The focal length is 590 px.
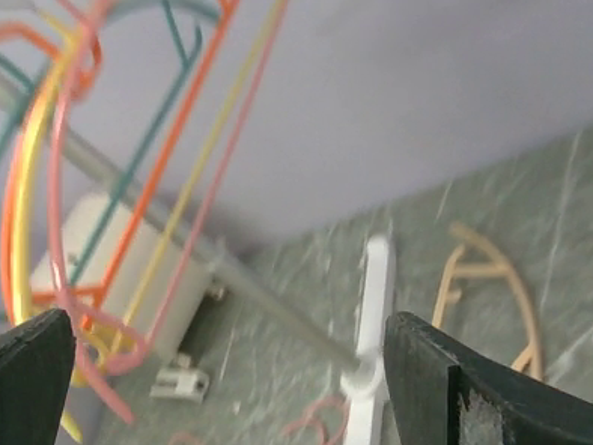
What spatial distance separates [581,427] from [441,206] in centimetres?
68.7

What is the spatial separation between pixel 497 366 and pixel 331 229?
2.469 feet

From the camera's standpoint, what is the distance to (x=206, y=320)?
0.92m

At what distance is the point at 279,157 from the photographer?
0.79 m

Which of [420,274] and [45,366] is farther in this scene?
[420,274]

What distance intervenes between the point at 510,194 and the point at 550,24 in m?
0.18

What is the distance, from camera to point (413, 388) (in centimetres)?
12.5

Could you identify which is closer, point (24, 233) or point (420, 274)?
point (24, 233)

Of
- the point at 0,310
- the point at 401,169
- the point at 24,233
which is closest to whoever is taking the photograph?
the point at 24,233

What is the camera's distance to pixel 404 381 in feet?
0.43

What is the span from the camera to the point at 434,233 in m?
0.73

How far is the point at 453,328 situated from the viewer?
631 mm

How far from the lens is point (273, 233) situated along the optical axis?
922 mm

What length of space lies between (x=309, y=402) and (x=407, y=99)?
0.37 metres

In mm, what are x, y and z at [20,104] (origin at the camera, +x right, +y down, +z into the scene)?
(-181, -77, 378)

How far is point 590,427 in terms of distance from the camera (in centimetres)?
7.6

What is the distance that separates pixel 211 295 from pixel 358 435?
15.69 inches

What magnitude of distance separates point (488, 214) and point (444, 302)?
119 millimetres

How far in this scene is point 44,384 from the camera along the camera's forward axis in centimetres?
12.4

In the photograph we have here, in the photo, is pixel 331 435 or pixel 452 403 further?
pixel 331 435

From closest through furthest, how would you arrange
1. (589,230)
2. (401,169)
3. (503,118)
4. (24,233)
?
1. (24,233)
2. (589,230)
3. (503,118)
4. (401,169)

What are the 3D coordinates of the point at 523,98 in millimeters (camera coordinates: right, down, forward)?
(244, -134, 666)

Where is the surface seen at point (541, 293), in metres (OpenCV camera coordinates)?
(0.237, 0.070, 0.591)
